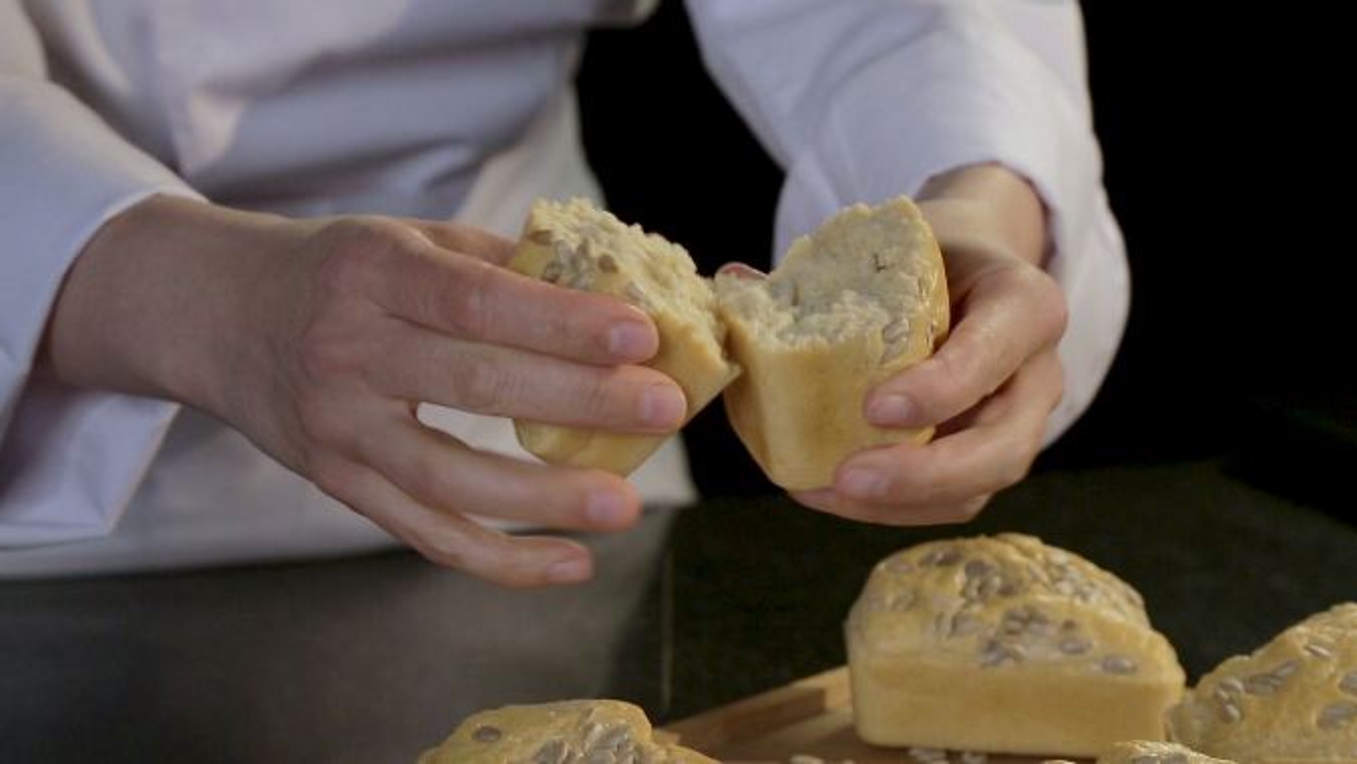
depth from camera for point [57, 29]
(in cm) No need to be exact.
97
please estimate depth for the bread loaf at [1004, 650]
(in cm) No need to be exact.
88
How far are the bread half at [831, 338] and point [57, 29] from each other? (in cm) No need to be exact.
31
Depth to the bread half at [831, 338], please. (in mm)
796
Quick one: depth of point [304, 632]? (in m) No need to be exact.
0.94
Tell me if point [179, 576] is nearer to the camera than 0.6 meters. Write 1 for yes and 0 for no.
0
